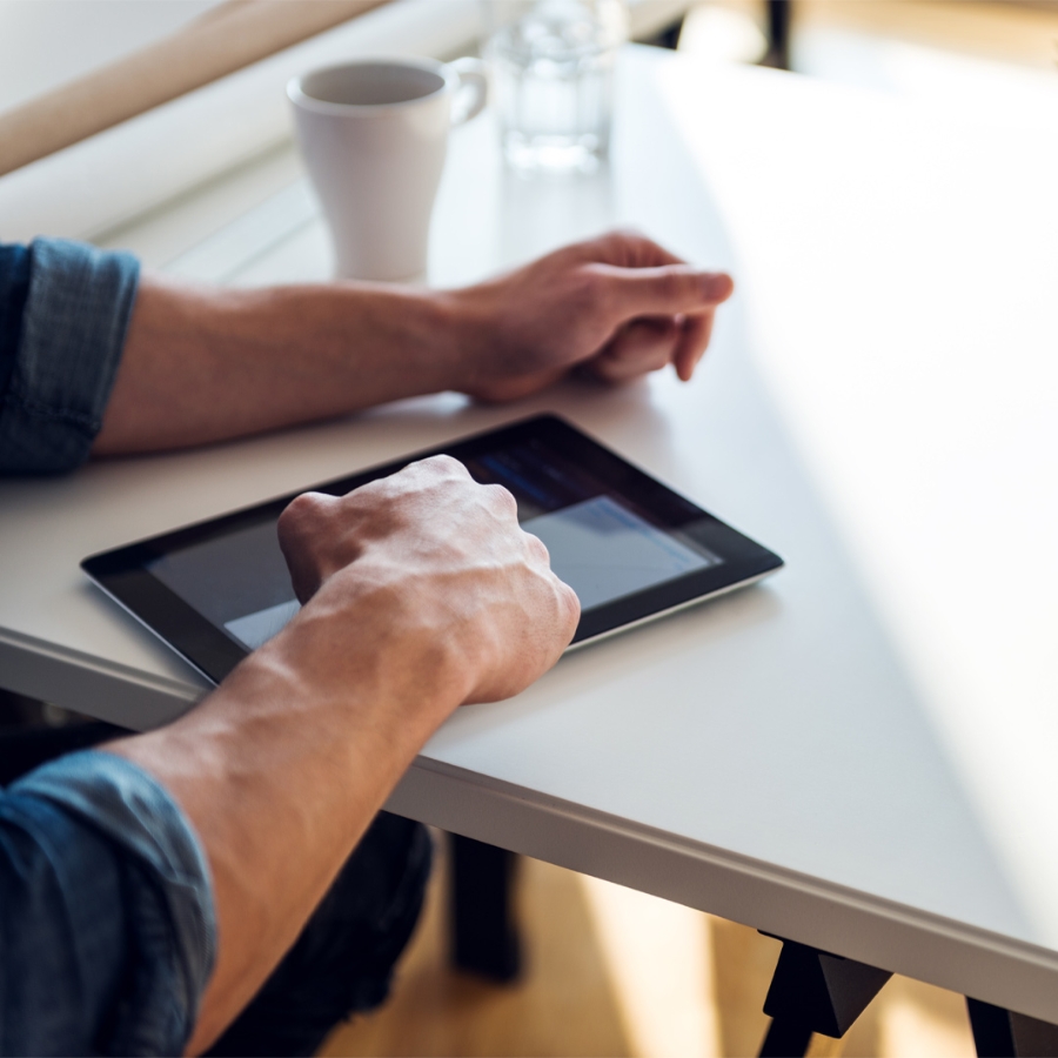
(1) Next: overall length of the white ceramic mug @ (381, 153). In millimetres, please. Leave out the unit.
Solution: 121
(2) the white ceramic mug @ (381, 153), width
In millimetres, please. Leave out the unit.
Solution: 79
